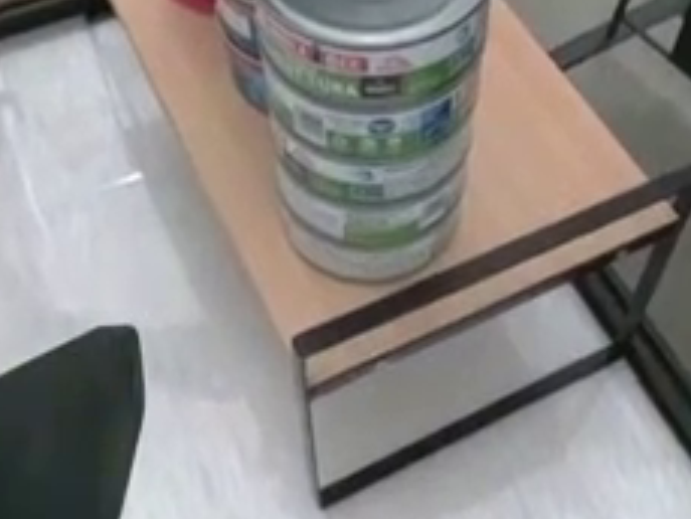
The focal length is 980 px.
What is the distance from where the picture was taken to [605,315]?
1.953ft

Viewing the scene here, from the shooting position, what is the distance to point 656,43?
71.72 inches

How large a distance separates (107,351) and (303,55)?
0.24 metres

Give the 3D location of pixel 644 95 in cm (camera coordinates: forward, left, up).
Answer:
(181.7, -57.0, 31.3)

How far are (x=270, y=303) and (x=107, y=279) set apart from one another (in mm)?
211

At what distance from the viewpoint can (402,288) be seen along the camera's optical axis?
0.41 metres

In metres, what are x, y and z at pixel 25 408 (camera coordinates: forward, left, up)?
(0.084, 0.027, -0.012)

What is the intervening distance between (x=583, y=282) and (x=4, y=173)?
0.39 m

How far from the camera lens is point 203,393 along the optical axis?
1.899 feet

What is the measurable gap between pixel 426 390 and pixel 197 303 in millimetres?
151

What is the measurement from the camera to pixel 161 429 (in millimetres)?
567

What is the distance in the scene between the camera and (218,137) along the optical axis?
49.1cm

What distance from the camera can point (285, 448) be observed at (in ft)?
1.84

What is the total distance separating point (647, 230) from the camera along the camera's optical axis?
459mm

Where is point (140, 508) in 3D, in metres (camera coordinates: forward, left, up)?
(0.544, 0.110, -0.134)

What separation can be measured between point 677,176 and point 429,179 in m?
0.14

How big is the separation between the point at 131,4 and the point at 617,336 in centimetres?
34.2

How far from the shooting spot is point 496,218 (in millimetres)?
462
